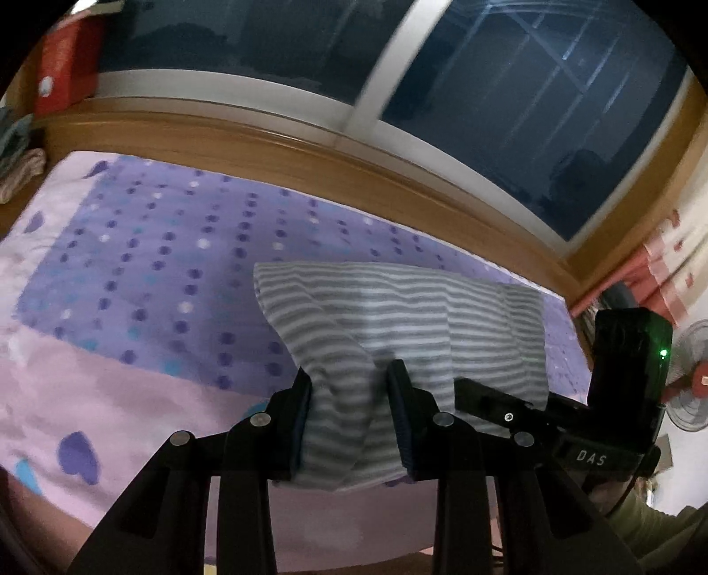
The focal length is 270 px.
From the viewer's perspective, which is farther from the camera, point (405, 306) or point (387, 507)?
point (387, 507)

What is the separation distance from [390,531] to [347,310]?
19.7cm

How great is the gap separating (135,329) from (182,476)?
0.19 metres

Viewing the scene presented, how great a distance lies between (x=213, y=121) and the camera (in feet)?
0.90

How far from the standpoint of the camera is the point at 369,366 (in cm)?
11.6

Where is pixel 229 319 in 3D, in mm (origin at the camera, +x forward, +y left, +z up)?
(227, 111, -18)

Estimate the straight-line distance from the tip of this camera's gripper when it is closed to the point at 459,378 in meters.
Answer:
0.06

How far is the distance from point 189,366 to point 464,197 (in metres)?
0.50

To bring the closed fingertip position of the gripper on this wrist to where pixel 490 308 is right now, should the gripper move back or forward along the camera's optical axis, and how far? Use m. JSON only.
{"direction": "forward", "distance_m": 0.028}

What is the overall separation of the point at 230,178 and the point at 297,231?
0.13m

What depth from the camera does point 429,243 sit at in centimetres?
43.4

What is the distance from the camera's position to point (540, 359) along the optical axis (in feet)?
0.49

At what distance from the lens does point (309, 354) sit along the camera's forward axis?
11.0 cm

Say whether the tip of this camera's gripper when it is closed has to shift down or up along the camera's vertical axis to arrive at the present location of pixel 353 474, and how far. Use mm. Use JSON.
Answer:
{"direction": "down", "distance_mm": 40}

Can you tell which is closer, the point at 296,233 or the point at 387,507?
the point at 387,507

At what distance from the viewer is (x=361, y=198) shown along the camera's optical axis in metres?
0.39

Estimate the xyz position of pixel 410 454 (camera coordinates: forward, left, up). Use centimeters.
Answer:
(7.0, -1.7, -4.6)

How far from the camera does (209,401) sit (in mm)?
179

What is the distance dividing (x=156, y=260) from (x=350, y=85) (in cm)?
39.3

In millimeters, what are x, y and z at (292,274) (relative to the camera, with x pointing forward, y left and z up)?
(129, 29, 12)

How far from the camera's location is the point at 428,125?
395mm

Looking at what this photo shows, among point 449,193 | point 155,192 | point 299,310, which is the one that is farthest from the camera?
point 449,193

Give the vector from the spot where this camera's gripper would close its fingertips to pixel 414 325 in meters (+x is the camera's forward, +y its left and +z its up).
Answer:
(0.003, -0.031, 0.021)

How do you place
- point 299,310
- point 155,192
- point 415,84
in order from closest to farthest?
point 299,310
point 155,192
point 415,84

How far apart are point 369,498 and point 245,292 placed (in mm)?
218

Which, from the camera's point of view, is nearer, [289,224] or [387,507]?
[387,507]

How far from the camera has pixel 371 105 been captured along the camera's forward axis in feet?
1.19
